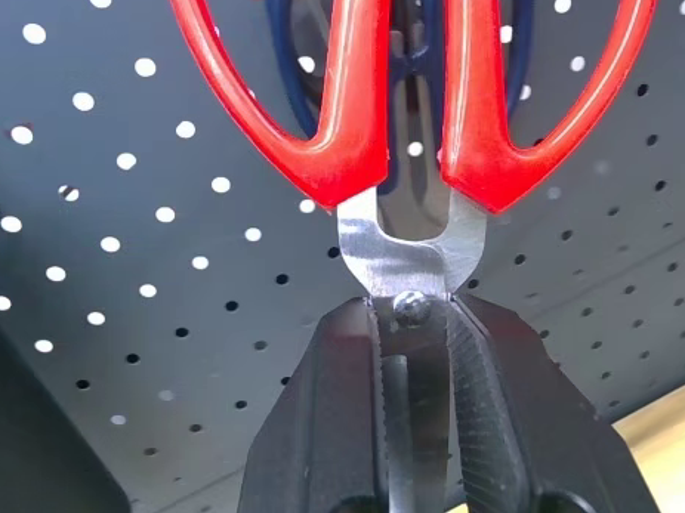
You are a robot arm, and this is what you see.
the point at (113, 280) distance from the point at (588, 153) (centimeters)	20.8
the point at (99, 39) z distance from camera (centimeters)	19.5
distance from camera to the point at (272, 430) (centimeters)	6.8
greater camera distance (the point at (588, 153), the point at (622, 467))	point at (588, 153)
closer to viewer the point at (579, 413) vs the point at (113, 280)	point at (579, 413)
